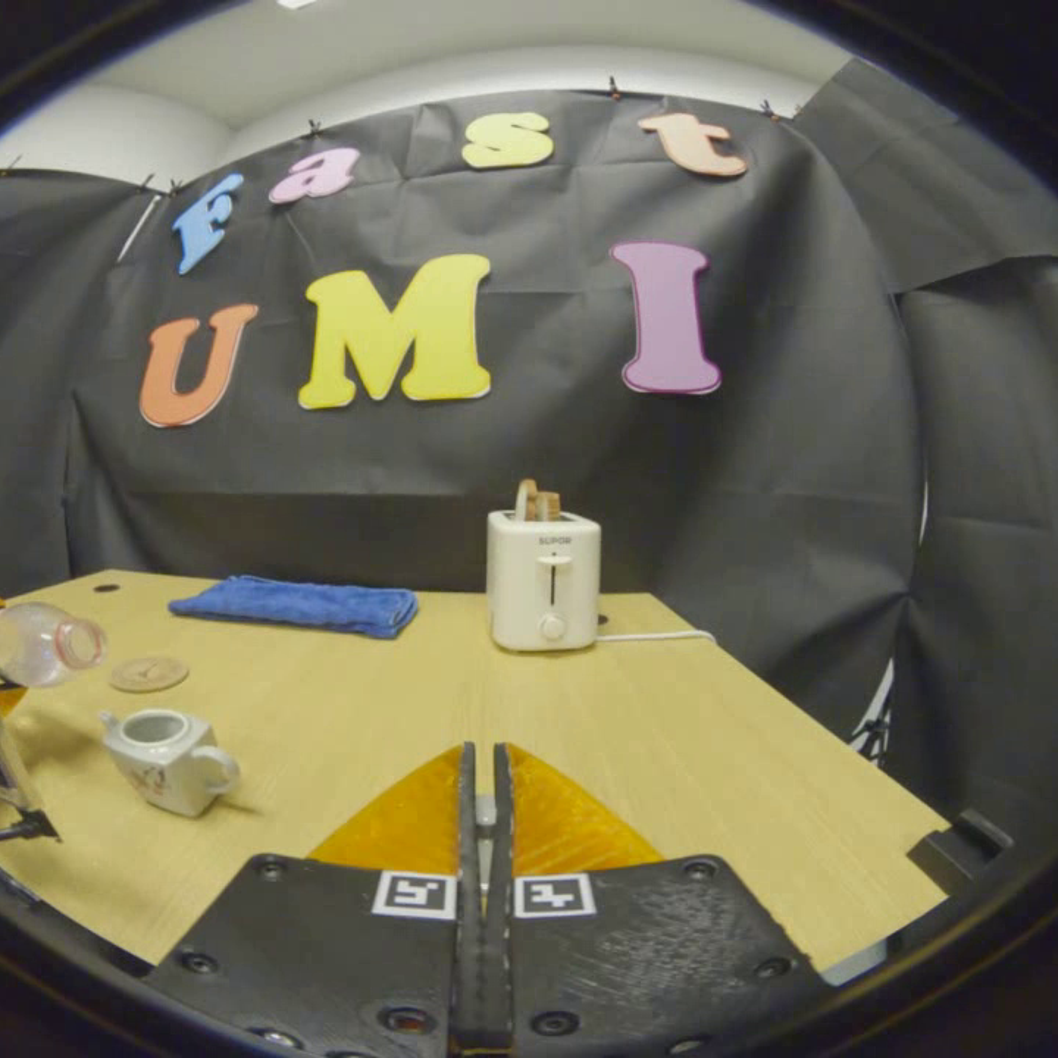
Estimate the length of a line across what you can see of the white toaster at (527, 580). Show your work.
True span ≈ 13.4 cm
Edges: (486, 579), (598, 582)
Apparent span = √((598 − 486)² + (582 − 579)²) = 112 px
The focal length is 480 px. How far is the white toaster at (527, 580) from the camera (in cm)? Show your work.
Depth = focal length × true span ÷ apparent span = 480 × 13.4 ÷ 112 = 57.4 cm
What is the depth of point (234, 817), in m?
0.234
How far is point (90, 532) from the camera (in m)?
1.037
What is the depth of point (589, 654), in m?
0.562
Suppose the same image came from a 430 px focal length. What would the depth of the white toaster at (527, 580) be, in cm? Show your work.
Depth = focal length × true span ÷ apparent span = 430 × 13.4 ÷ 112 = 51.4 cm
